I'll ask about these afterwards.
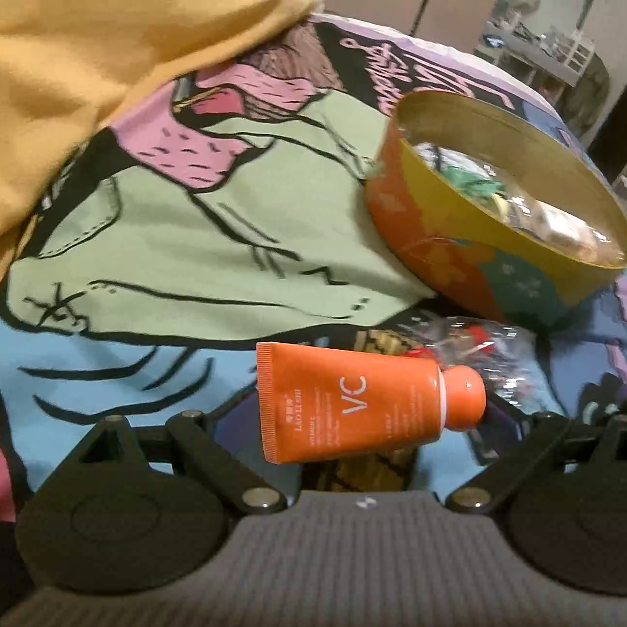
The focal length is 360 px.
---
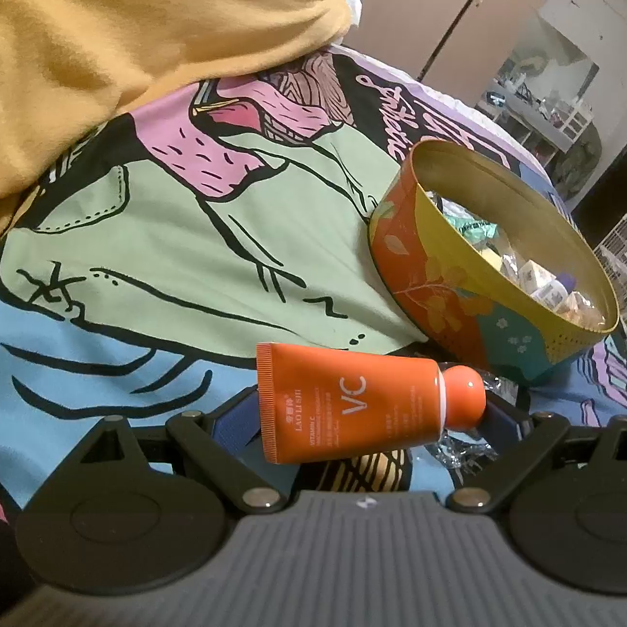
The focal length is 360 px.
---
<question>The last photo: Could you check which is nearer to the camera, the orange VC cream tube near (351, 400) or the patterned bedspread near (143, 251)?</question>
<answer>The orange VC cream tube.</answer>
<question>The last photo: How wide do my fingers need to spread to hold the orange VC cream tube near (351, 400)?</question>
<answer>0.035 m.</answer>
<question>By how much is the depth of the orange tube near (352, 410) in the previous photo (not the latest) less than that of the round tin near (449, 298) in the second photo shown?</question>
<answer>0.139 m.</answer>
